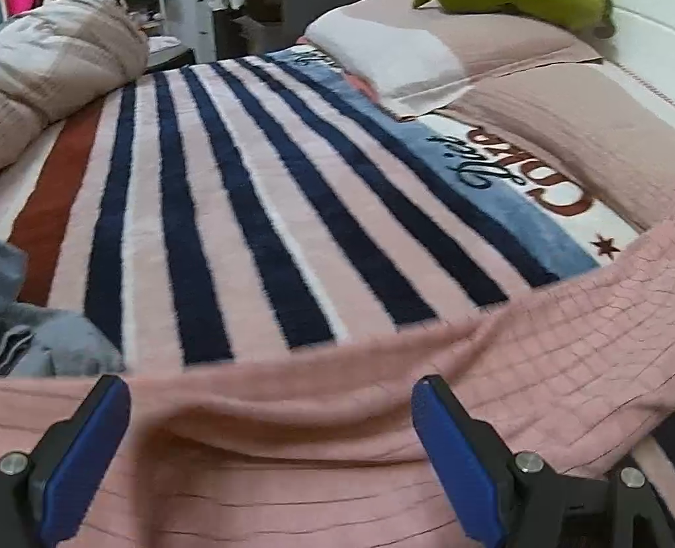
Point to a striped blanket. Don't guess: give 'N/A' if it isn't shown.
(208,233)
